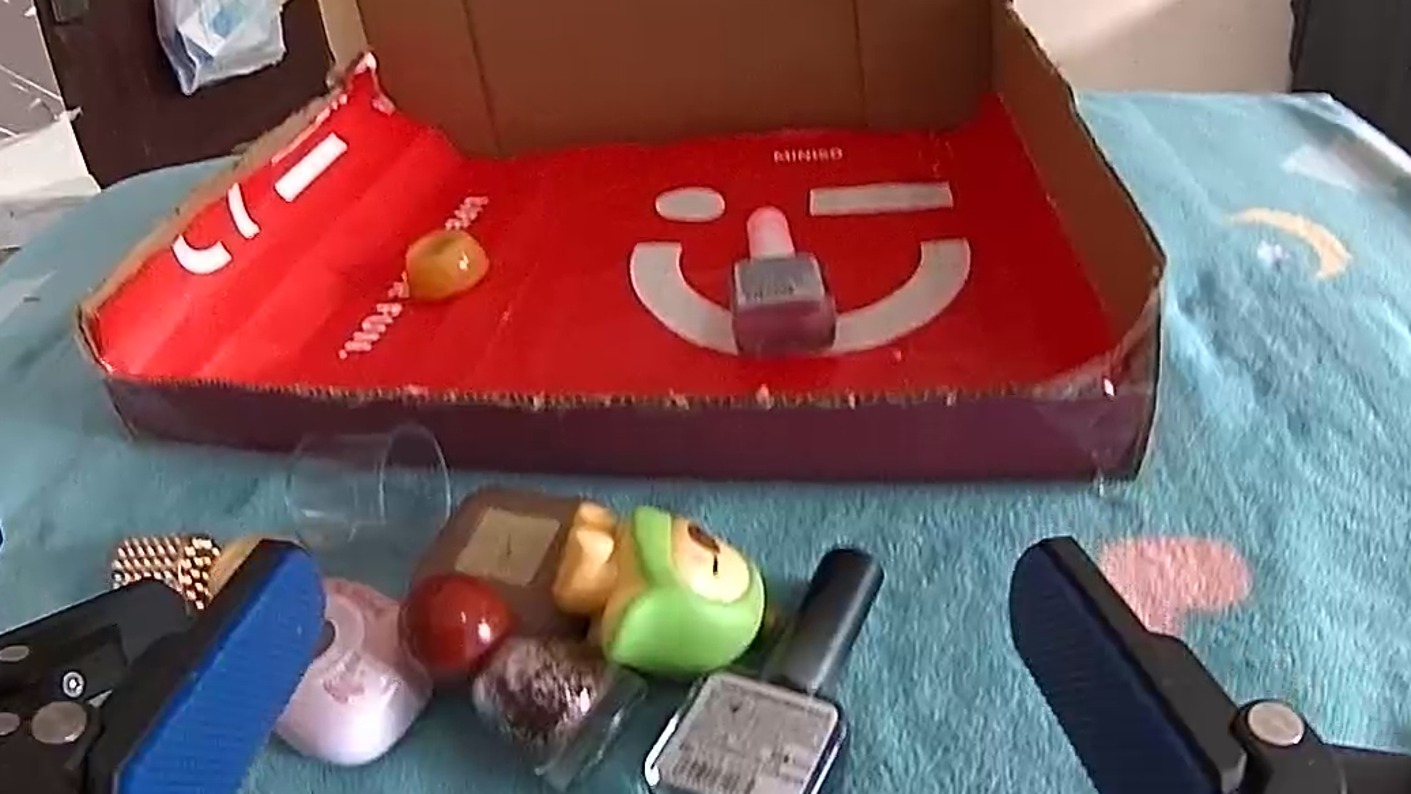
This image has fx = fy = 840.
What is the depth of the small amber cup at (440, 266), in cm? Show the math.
Actual size ≈ 3.7 cm
Opposite edges: (405, 284), (482, 245)
Apparent size = √((482 − 405)² + (284 − 245)²) = 86 px
Depth = focal length × actual size / apparent size = 840 × 3.7 / 86 = 36.1 cm
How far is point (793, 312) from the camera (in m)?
0.272
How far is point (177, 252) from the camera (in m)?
0.315
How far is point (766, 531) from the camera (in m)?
0.220
